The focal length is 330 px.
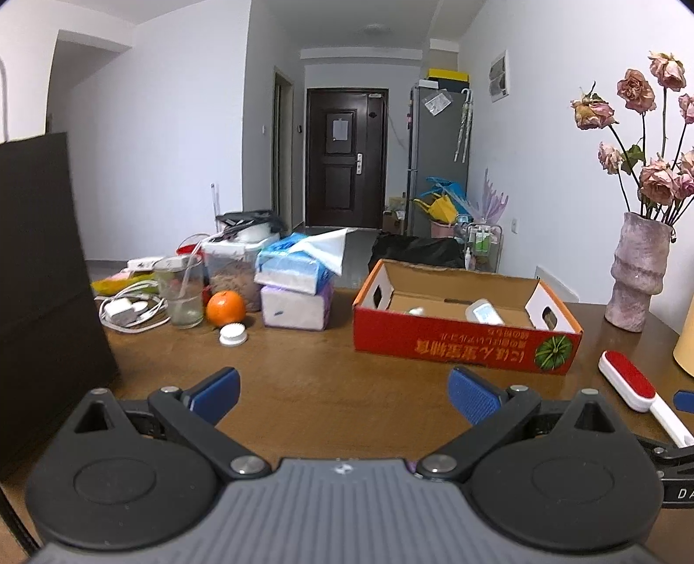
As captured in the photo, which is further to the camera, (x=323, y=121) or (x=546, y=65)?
(x=323, y=121)

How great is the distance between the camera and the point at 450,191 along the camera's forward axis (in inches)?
96.97

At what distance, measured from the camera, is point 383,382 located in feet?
1.291

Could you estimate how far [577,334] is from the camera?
36.5cm

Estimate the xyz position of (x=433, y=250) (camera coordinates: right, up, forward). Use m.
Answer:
(0.441, 0.164, 1.631)

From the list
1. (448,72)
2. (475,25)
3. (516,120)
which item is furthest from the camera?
(448,72)

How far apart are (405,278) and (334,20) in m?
3.720

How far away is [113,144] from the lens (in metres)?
2.492

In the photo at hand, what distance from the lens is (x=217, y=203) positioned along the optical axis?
8.775ft

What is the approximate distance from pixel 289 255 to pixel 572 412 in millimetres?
442

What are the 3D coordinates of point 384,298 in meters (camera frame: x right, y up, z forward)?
(0.068, -0.030, 0.586)

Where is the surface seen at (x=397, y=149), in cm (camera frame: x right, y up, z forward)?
(73.8, 193.8, 448.0)

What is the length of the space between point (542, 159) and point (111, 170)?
144.55 inches

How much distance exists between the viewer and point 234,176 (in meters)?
2.592

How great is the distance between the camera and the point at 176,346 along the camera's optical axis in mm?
443

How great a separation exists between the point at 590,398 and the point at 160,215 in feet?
10.858

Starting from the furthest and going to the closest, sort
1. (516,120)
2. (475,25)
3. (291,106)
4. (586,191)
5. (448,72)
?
(291,106) → (448,72) → (475,25) → (516,120) → (586,191)

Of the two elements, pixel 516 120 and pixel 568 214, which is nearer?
pixel 568 214

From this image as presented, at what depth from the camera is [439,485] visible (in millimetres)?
52

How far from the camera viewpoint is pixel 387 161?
14.953 feet

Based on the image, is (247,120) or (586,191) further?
(247,120)

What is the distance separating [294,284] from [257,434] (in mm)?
243

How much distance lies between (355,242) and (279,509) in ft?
13.361
